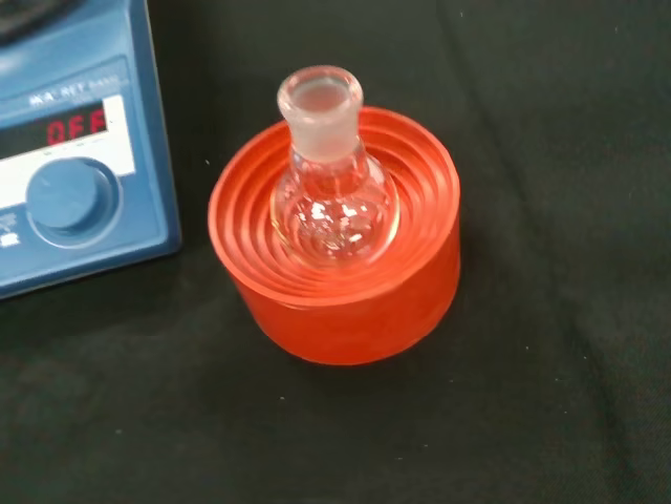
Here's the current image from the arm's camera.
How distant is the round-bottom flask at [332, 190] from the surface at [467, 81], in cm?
approx 14.2 cm
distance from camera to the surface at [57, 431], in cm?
25.7 cm, roughly.
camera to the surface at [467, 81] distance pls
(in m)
Roughly 0.331 m.
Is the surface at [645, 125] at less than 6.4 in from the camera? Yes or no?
No.
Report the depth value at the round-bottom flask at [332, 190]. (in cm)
22.5 cm from the camera.
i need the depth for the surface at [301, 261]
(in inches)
Its depth is about 9.5 in.
